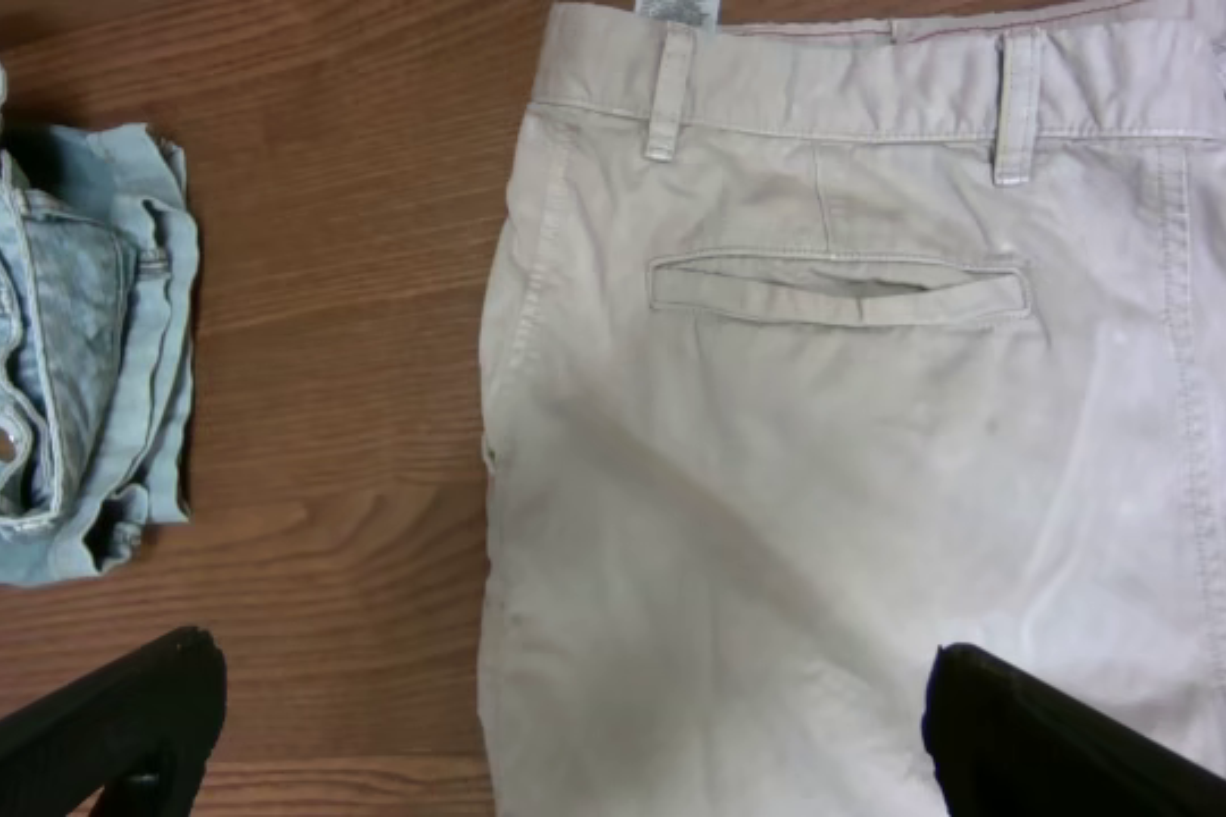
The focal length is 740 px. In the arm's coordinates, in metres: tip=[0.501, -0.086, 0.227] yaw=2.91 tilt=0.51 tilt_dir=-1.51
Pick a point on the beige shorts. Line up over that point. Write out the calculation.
Beige shorts: at (891, 330)
Where the gripper would land: (660, 507)
Error right in the image ~ 0.096 m
Error up in the image ~ 0.076 m
Image right, in the arm's axes = (cos(yaw), sin(yaw)) = (cos(2.91), sin(2.91)) = (-0.973, 0.230)
Image up, in the arm's axes = (-sin(yaw), cos(yaw)) = (-0.230, -0.973)
Move = error right * image right + error up * image up = 0.096 * (-0.973, 0.230) + 0.076 * (-0.230, -0.973) = (-0.111, -0.052) m
Goal = tip + move = (0.501, -0.086) + (-0.111, -0.052) = (0.390, -0.138) m
Distance to move = sqrt((-0.111)**2 + (-0.052)**2) = 0.123 m
Lined up before the move (within 0.02 m)? 0.123 >= 0.02, so no
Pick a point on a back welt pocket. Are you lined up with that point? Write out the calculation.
Back welt pocket: at (750, 284)
Where the gripper would land: (660, 507)
Error right in the image ~ 0.038 m
Error up in the image ~ 0.096 m
Image right, in the arm's axes = (cos(yaw), sin(yaw)) = (cos(2.91), sin(2.91)) = (-0.973, 0.230)
Image up, in the arm's axes = (-sin(yaw), cos(yaw)) = (-0.230, -0.973)
Move = error right * image right + error up * image up = 0.038 * (-0.973, 0.230) + 0.096 * (-0.230, -0.973) = (-0.059, -0.085) m
Goal = tip + move = (0.501, -0.086) + (-0.059, -0.085) = (0.442, -0.171) m
Distance to move = sqrt((-0.059)**2 + (-0.085)**2) = 0.103 m
Lined up (within 0.02 m)? 0.103 >= 0.02, so no
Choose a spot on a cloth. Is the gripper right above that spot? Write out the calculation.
Cloth: at (23, 234)
Where the gripper would land: (660, 507)
Error right in the image ~ -0.260 m
Error up in the image ~ 0.110 m
Image right, in the arm's axes = (cos(yaw), sin(yaw)) = (cos(2.91), sin(2.91)) = (-0.973, 0.230)
Image up, in the arm's axes = (-sin(yaw), cos(yaw)) = (-0.230, -0.973)
Move = error right * image right + error up * image up = -0.260 * (-0.973, 0.230) + 0.110 * (-0.230, -0.973) = (0.228, -0.167) m
Goal = tip + move = (0.501, -0.086) + (0.228, -0.167) = (0.729, -0.253) m
Distance to move = sqrt(0.228**2 + (-0.167)**2) = 0.283 m
Lined up (within 0.02 m)? 0.283 >= 0.02, so no
